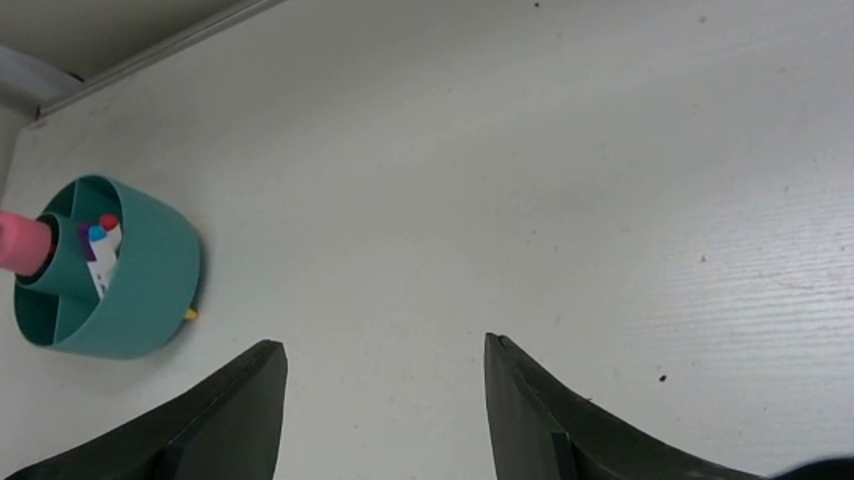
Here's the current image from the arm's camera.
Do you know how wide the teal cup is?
Approximately 10.6 cm.

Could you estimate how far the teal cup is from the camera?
Approximately 48.5 cm.

